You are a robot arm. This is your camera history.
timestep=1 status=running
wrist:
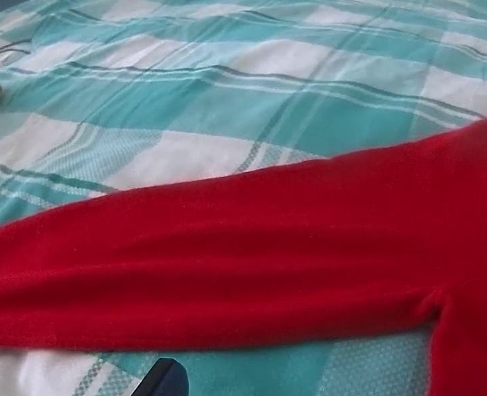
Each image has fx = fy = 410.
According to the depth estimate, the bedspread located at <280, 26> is 45 centimeters from the camera.
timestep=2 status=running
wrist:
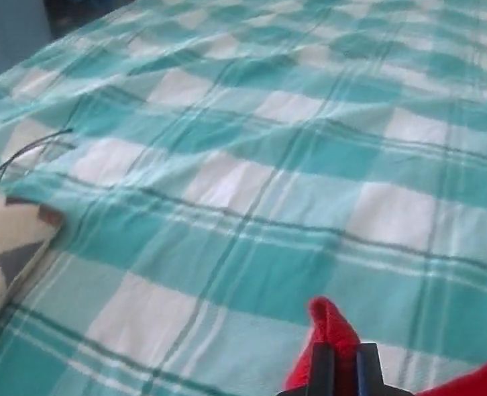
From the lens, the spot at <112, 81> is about 61 centimeters away.
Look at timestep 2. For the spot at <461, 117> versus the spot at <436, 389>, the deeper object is the spot at <461, 117>.
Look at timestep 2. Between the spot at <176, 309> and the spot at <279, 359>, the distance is 10 centimeters.
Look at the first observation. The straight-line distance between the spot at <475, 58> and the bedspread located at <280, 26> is 22 centimeters.
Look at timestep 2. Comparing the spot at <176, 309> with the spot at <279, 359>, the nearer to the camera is the spot at <279, 359>.
